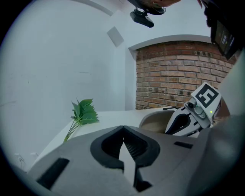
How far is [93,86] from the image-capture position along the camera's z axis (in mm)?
505

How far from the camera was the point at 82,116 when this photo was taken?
0.693 feet

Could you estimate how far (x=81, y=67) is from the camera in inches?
15.62

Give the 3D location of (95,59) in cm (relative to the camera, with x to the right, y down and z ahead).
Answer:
(-26.4, -37.9, 47.4)

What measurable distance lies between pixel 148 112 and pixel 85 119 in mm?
391

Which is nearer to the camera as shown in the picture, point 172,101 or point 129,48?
point 172,101

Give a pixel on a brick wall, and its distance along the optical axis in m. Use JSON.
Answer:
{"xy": [172, 72], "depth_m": 0.439}

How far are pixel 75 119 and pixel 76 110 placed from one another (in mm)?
50

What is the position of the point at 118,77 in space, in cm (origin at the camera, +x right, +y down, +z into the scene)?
(-5.1, -23.9, 65.8)

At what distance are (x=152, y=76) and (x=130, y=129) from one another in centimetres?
66.4

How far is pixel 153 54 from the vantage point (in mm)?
532

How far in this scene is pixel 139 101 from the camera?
2.453 ft

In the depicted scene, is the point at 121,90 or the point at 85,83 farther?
the point at 121,90

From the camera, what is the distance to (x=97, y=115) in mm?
346

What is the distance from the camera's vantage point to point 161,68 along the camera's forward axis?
0.51 m

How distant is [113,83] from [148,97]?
44.5cm

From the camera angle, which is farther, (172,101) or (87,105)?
(172,101)

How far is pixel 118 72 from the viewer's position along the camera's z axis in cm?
64.4
